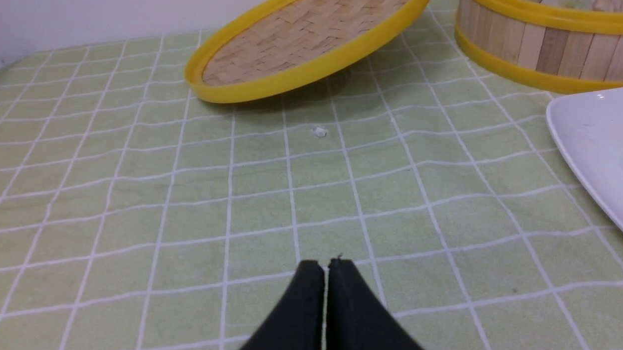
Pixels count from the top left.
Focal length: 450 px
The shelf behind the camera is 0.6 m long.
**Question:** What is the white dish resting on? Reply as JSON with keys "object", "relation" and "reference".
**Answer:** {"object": "white dish", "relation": "on", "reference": "green checked cloth"}

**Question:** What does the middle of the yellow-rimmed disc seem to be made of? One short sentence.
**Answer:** It seems to be made of a woven plant material such as wicker.

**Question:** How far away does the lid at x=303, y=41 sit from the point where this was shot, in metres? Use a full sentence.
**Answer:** Measured from the camera, the lid at x=303, y=41 is 0.493 m away.

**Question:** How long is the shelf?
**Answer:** 0.6 m long

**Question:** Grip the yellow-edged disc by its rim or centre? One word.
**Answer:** Rim

